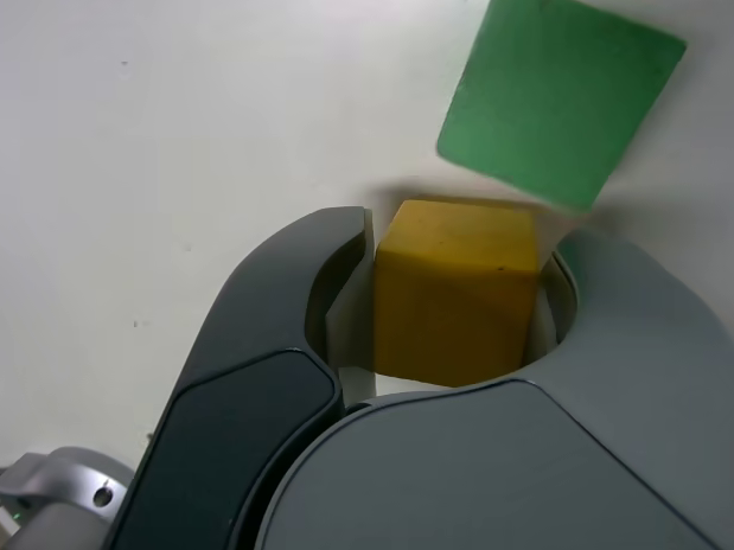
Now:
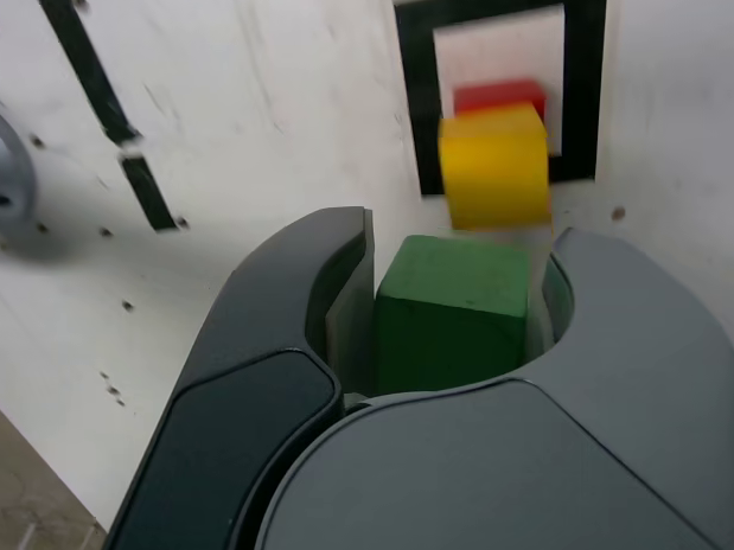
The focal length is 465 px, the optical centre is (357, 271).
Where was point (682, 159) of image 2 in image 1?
out of view
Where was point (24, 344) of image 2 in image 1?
out of view
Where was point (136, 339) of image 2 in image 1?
out of view
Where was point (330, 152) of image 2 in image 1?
out of view
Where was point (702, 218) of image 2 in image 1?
out of view
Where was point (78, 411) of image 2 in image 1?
out of view
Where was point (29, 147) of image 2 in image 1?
hidden
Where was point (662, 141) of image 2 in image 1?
out of view
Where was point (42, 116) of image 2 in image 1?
hidden
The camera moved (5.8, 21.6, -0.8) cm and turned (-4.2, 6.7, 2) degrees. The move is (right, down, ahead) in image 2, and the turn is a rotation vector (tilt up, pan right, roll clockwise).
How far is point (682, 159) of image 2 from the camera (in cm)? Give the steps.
Match in image 1: out of view, so can't triangulate
Depth ≈ 24.9 cm
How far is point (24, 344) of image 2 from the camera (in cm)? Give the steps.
Match in image 1: out of view, so can't triangulate
Depth ≈ 43.4 cm
